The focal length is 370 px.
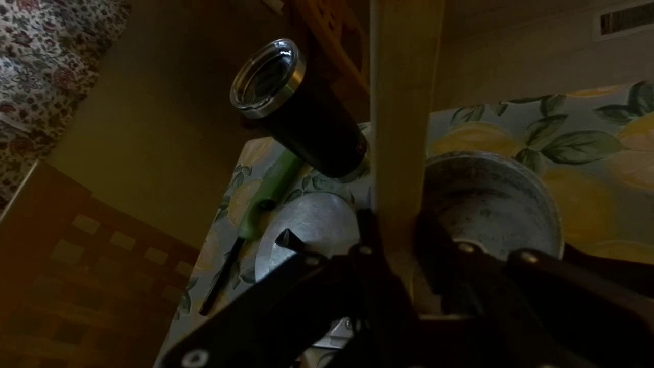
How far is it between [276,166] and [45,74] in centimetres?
89.1

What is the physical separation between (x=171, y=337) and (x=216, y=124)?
101.7cm

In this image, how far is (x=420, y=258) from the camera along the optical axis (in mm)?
162

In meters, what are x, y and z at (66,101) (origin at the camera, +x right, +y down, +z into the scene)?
(-0.754, -0.242, 1.074)

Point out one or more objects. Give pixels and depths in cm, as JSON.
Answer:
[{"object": "dark tumbler", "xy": [306, 112], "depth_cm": 39.8}, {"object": "spoon", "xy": [403, 127], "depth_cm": 13.3}, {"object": "pot", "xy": [495, 204], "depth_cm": 36.3}]

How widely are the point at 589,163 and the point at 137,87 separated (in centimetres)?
126.3

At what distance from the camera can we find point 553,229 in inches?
11.30

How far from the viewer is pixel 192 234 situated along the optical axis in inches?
52.76

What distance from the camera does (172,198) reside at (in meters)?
1.289

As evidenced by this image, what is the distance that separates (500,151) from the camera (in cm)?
39.0

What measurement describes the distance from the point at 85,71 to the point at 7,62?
0.573ft

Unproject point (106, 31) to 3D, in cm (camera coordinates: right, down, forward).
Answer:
(-67.4, -47.0, 113.4)

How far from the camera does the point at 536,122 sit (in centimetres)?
38.1

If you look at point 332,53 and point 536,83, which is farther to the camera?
point 536,83

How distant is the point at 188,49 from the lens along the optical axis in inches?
53.42

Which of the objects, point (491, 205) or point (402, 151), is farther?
point (491, 205)

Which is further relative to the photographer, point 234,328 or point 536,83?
point 536,83

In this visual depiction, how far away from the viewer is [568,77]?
123.8 cm
